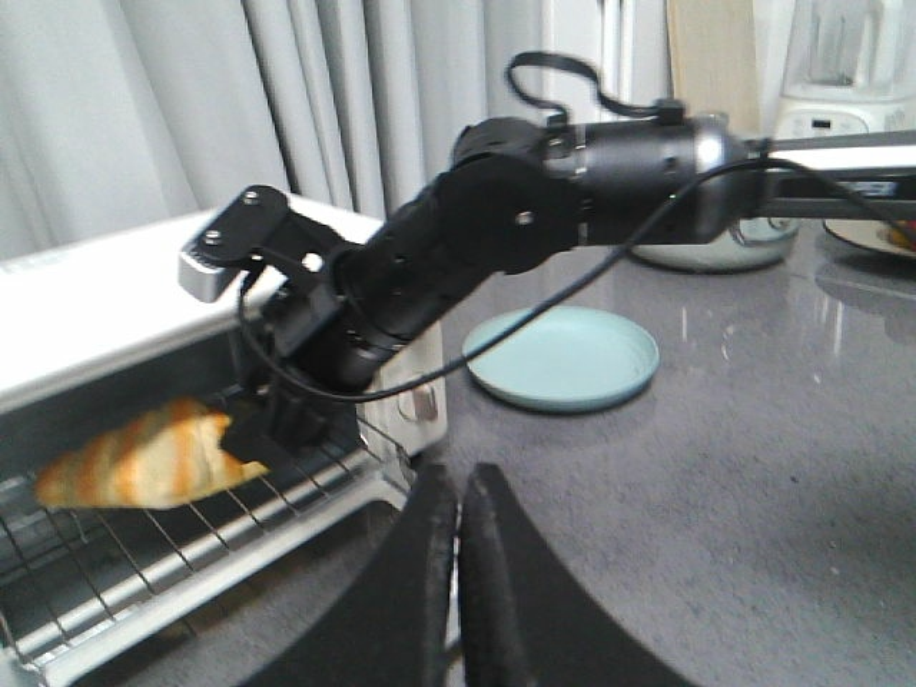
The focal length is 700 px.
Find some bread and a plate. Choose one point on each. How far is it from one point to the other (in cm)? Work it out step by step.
Bread: pixel (163, 461), depth ≈ 42.8 cm
Plate: pixel (580, 358), depth ≈ 74.9 cm
Difference in the image plane ≈ 31.0 cm
Depth difference = 74.9 - 42.8 = 32.1 cm
Straight-line distance = √(difference in the image plane² + depth difference²) = √(31.0² + 32.1²) = 44.6 cm
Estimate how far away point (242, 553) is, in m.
0.460
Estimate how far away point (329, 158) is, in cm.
76.3
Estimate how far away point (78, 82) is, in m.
0.547
